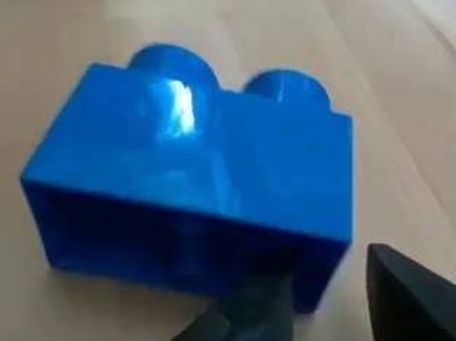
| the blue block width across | 6.3 cm |
